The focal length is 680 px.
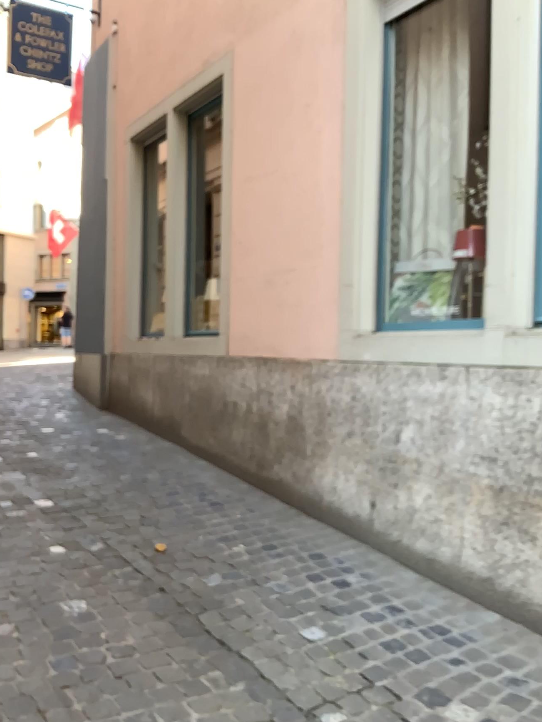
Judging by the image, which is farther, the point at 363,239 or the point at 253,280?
the point at 253,280

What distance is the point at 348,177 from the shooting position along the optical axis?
4046mm

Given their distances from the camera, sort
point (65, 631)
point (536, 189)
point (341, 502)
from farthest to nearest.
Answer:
point (341, 502)
point (536, 189)
point (65, 631)

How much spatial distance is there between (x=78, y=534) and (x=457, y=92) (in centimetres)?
324

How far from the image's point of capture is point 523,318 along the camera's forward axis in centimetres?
302

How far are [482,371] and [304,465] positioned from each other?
1508 millimetres

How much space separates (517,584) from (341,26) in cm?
317

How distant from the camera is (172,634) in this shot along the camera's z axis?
260cm

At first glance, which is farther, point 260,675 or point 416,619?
point 416,619

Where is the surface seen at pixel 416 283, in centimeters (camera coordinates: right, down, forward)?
(84, -45, 389)

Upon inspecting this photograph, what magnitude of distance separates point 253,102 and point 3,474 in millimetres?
3122

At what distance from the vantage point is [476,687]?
7.69 feet

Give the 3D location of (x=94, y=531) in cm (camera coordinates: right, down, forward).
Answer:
(-95, 91, 362)

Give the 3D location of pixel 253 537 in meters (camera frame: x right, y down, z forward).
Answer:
(-0.09, 0.97, 3.69)

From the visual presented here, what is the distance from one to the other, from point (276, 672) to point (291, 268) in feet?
8.79

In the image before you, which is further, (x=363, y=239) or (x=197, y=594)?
(x=363, y=239)

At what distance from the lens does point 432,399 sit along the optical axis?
3.31m

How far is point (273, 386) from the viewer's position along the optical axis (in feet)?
14.9

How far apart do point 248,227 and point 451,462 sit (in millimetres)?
2460

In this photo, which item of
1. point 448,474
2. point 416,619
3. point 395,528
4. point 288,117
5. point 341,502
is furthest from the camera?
point 288,117

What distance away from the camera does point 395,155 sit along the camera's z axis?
156 inches

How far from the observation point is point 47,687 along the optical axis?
2185 mm

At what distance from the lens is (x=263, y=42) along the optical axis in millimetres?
4779
